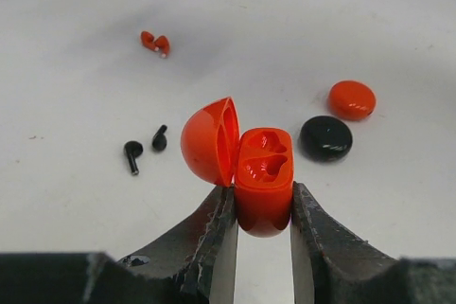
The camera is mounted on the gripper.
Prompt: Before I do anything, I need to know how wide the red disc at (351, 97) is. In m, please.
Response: 0.049

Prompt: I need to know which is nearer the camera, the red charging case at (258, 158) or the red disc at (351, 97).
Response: red charging case

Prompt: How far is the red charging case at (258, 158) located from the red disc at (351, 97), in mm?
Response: 267

